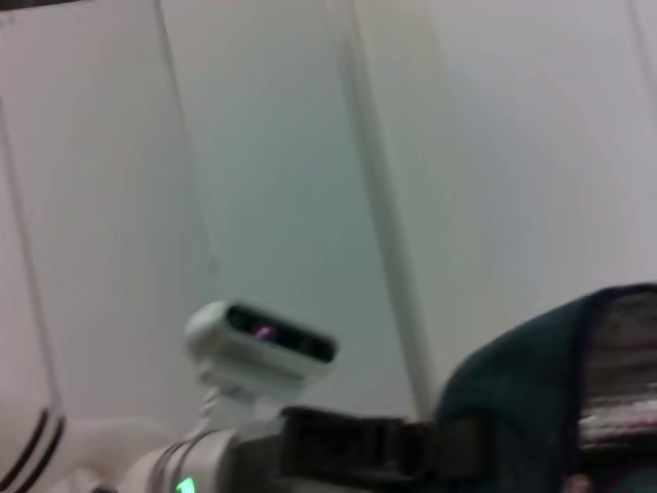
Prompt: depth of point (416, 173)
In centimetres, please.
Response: ~116 cm

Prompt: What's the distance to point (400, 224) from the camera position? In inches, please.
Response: ~52 in

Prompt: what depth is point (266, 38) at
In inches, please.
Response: ~55 in

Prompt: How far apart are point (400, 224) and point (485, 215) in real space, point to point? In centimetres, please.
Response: ~40 cm

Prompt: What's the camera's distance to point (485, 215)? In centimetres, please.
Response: ~92 cm

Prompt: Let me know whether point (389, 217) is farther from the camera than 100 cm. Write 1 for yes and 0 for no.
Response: 1

